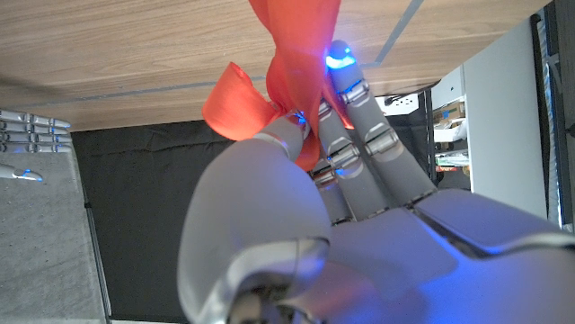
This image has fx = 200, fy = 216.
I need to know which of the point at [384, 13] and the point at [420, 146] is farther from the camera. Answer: The point at [420, 146]
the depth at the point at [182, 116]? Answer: 0.712m
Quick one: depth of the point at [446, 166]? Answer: 1.700m
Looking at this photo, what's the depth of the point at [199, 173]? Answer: 0.885m
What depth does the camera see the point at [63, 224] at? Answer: 0.892m
